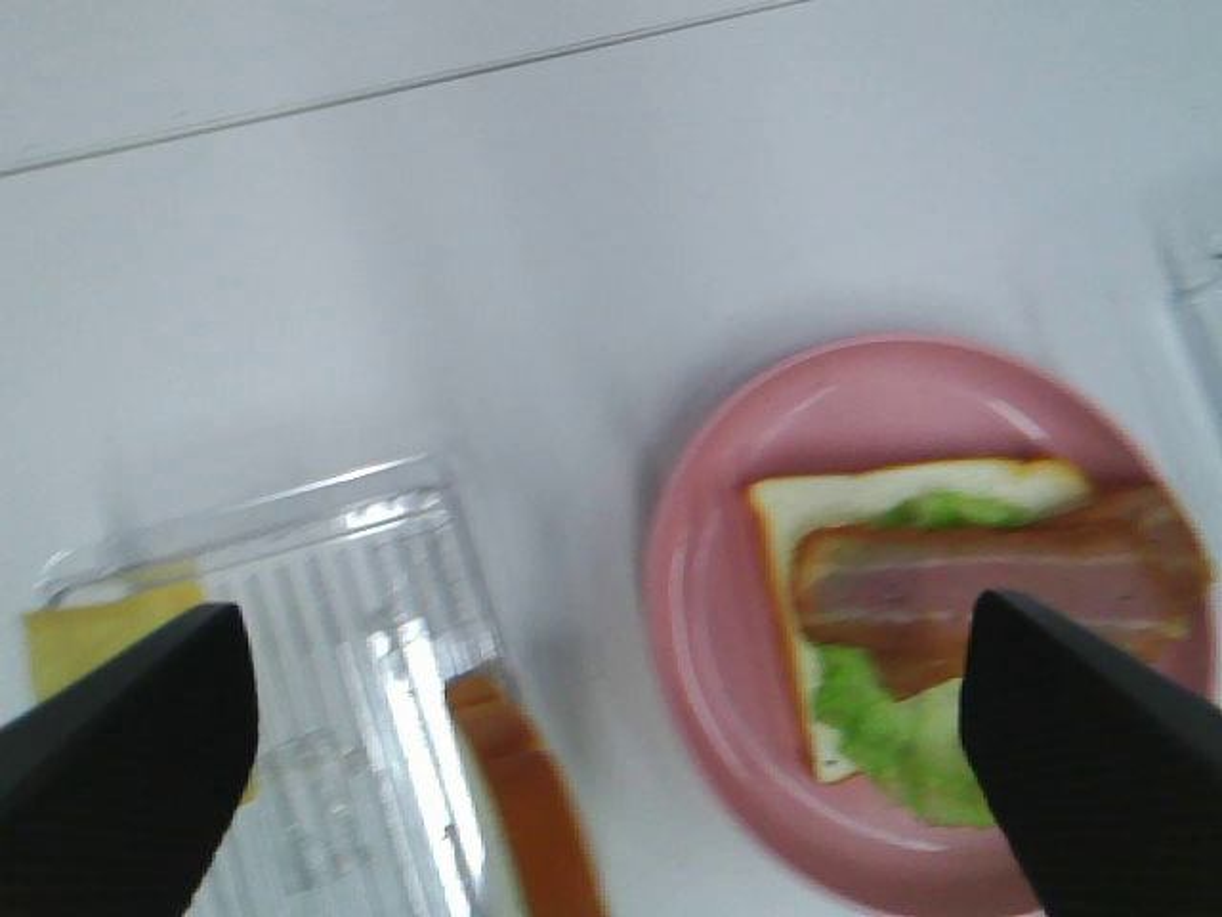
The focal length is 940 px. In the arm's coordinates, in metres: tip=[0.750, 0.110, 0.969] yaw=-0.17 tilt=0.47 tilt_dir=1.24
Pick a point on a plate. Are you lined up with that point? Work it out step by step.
Plate: pixel (707, 575)
Where the gripper would land: (540, 560)
Error right in the image ≈ 0.063 m
Error up in the image ≈ -0.004 m
Image right, in the arm's axes = (cos(yaw), sin(yaw)) = (cos(-0.17), sin(-0.17)) = (0.986, -0.169)
Image up, in the arm's axes = (-sin(yaw), cos(yaw)) = (0.169, 0.986)
Move = error right × image right + error up × image up = 0.063 × (0.986, -0.169) + (-0.004) × (0.169, 0.986) = (0.061, -0.015) m
Goal = tip + move = (0.750, 0.110) + (0.061, -0.015) = (0.811, 0.095) m
Length of the move = √(0.061² + (-0.015)²) = 0.063 m
Lined up (within 0.02 m)? 0.063 ≥ 0.02, so no
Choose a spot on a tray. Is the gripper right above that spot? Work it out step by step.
Tray: pixel (346, 612)
Where the gripper would land: (540, 560)
Error right in the image ≈ -0.072 m
Error up in the image ≈ -0.019 m
Image right, in the arm's axes = (cos(yaw), sin(yaw)) = (cos(-0.17), sin(-0.17)) = (0.986, -0.169)
Image up, in the arm's axes = (-sin(yaw), cos(yaw)) = (0.169, 0.986)
Move = error right × image right + error up × image up = -0.072 × (0.986, -0.169) + (-0.019) × (0.169, 0.986) = (-0.074, -0.007) m
Goal = tip + move = (0.750, 0.110) + (-0.074, -0.007) = (0.676, 0.103) m
Length of the move = √((-0.074)² + (-0.007)²) = 0.074 m
Lined up (within 0.02 m)? 0.074 ≥ 0.02, so no
